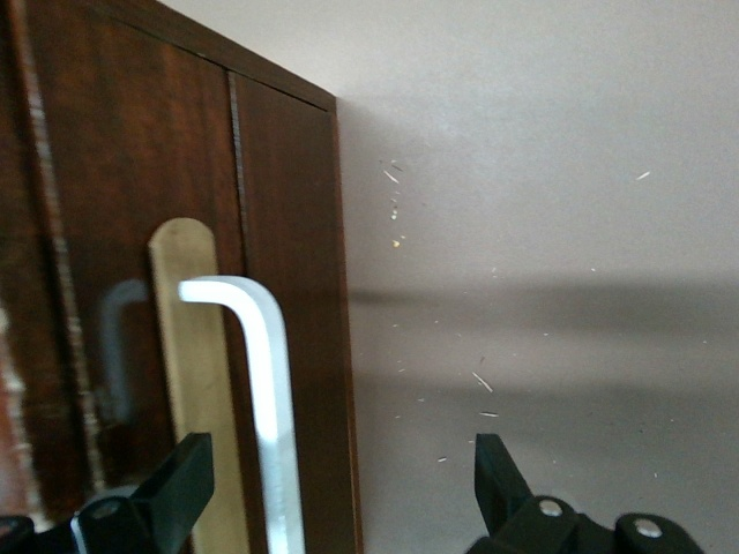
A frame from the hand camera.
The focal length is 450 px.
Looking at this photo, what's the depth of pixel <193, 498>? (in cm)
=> 13.6 cm
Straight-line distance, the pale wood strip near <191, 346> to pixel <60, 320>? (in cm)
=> 4.5 cm
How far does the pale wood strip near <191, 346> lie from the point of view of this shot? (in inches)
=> 6.1 in
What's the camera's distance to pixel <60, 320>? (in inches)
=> 4.5 in
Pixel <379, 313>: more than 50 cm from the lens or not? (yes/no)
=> no
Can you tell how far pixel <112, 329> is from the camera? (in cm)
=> 12.8 cm
